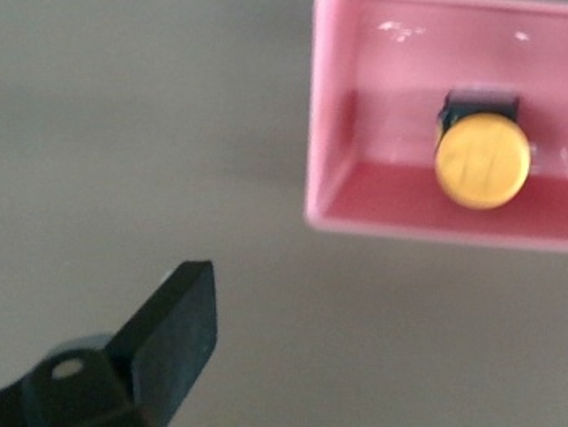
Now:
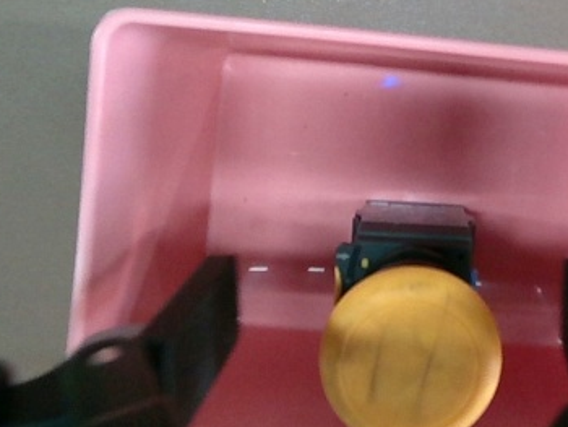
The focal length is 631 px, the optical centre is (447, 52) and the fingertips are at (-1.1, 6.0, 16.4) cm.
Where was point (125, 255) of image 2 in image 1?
[329, 113]
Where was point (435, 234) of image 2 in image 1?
[494, 104]
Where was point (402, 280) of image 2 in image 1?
[478, 120]
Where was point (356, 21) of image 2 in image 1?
out of view
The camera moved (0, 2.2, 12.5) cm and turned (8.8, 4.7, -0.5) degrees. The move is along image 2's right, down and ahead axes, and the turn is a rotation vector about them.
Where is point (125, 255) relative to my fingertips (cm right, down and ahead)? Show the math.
In image 1: (329, 113)
Lens distortion: small
Corrected for the turn = (329, 113) rotated by (-8.8, -4.7, 0.5) degrees = (269, 214)
Shift in x = 269 − 125 = 144 px
Pixels from centre = 269 − 447 = -178 px
Depth = (focal length × move right − pixels from centre × move ahead) ÷ shift = (631 × 0 − (-178) × 12.5) ÷ 144 = (0 − (-2225)) ÷ 144 = 2225 ÷ 144 = 15.5 cm
Right of the camera = (x − centre x) × depth ÷ focal length = (125 − 447) × 15.5 ÷ 631 = -7.9 cm
Down from the camera = (y − centre y) × depth ÷ focal length = (255 − 52) × 15.5 ÷ 631 = 5.0 cm
Offset = (right, down, depth) − fingertips = (-7.9, 5.0, 15.5) − (-1.1, 6.0, 16.4) = (-6.8, -1.0, -0.9) cm
Between the fingers? no
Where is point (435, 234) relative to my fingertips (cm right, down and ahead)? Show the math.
In image 1: (494, 104)
Lens distortion: small
Corrected for the turn = (494, 104) rotated by (-8.8, -4.7, 0.5) degrees = (442, 204)
Shift in y = 204 − 234 = -30 px
Pixels from centre = 204 − 52 = 152 px
Depth = (focal length × move down − pixels from centre × move ahead) ÷ shift = (631 × 2.2 − 152 × 12.5) ÷ (-30) = (1388.2 − 1900) ÷ (-30) = -511.8 ÷ (-30) = 17.1 cm
Right of the camera = (x − centre x) × depth ÷ focal length = (435 − 447) × 17.1 ÷ 631 = -0.3 cm
Down from the camera = (y − centre y) × depth ÷ focal length = (234 − 52) × 17.1 ÷ 631 = 4.9 cm
Offset = (right, down, depth) − fingertips = (-0.3, 4.9, 17.1) − (-1.1, 6.0, 16.4) = (0.8, -1.1, 0.7) cm
Between the fingers? maybe
